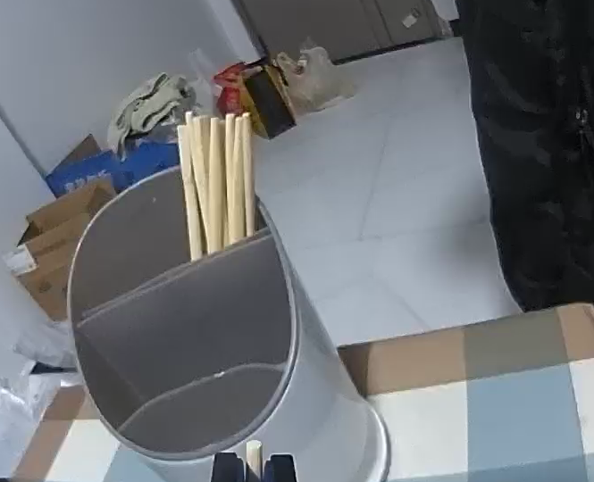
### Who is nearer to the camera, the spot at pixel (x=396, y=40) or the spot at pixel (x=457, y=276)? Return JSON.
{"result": "spot at pixel (x=457, y=276)"}

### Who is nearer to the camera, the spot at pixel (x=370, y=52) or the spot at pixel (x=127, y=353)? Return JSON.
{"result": "spot at pixel (x=127, y=353)"}

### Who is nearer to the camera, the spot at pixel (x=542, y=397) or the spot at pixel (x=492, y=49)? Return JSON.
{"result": "spot at pixel (x=542, y=397)"}

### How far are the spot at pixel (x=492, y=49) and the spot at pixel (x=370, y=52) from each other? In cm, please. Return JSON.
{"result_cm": 226.0}

